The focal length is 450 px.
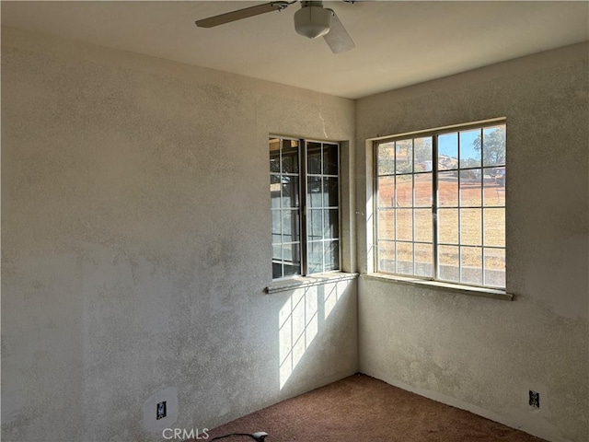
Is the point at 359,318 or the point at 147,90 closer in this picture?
the point at 147,90

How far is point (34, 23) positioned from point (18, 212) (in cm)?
99

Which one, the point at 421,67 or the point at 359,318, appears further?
the point at 359,318

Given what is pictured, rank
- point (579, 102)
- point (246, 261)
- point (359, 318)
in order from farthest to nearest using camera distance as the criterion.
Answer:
1. point (359, 318)
2. point (246, 261)
3. point (579, 102)

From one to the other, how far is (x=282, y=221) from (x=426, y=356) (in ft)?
5.35

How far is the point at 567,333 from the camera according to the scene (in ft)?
9.48

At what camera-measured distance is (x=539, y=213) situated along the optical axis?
9.77ft

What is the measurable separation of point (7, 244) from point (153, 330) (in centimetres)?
100

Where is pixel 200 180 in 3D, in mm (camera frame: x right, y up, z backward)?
(-657, 285, -3107)

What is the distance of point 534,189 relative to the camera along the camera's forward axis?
2998mm

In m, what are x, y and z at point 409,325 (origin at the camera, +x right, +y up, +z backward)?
(0.97, -0.89, -3.79)

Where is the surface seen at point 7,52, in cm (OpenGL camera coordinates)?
(-152, 90, -237)

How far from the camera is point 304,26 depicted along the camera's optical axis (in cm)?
187

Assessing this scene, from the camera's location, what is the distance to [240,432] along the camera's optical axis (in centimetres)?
314

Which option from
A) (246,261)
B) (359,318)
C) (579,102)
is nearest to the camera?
(579,102)

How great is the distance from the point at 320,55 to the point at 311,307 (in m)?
2.03

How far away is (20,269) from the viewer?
2.42 m

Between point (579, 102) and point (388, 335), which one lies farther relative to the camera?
point (388, 335)

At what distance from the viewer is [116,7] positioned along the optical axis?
215 cm

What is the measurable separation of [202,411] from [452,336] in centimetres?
197

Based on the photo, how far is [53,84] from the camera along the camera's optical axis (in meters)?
2.52

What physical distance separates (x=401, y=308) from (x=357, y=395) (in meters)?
0.82

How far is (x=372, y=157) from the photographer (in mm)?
4137
